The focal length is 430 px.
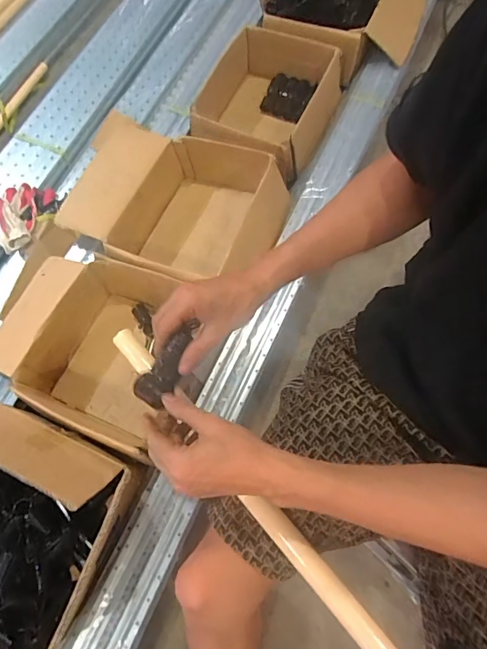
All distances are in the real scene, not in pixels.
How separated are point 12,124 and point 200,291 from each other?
122.0 centimetres

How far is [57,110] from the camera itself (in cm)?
119.0

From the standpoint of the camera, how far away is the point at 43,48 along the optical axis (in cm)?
133.5

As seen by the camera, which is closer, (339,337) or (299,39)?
(339,337)

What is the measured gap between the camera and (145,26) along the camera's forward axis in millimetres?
1331

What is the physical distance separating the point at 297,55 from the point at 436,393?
1.033 m

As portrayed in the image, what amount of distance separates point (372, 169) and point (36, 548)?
0.760m

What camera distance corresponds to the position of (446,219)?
0.334m

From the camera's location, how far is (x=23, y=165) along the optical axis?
44.92 inches

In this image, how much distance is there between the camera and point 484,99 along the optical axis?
0.843 feet

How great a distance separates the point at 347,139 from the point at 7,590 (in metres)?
1.158

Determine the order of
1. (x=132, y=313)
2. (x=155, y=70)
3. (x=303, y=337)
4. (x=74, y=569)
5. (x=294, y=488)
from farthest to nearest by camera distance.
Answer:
(x=155, y=70), (x=303, y=337), (x=132, y=313), (x=74, y=569), (x=294, y=488)

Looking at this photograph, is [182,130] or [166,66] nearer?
[182,130]

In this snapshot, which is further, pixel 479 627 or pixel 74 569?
pixel 74 569

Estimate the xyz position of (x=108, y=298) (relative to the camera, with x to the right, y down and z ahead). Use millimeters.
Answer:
(-309, -59, 986)

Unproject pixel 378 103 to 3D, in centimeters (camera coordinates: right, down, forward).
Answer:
(35.4, -58.0, 111.8)

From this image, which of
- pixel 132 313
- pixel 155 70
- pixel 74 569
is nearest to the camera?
pixel 74 569

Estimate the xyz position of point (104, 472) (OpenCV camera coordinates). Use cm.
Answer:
(-21.9, 23.4, 68.0)

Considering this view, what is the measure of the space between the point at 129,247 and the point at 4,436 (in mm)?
465

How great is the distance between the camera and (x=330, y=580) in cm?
43.6

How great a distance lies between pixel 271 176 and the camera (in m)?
0.908

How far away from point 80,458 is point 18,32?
1.360 metres

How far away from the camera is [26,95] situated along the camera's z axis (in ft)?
4.277
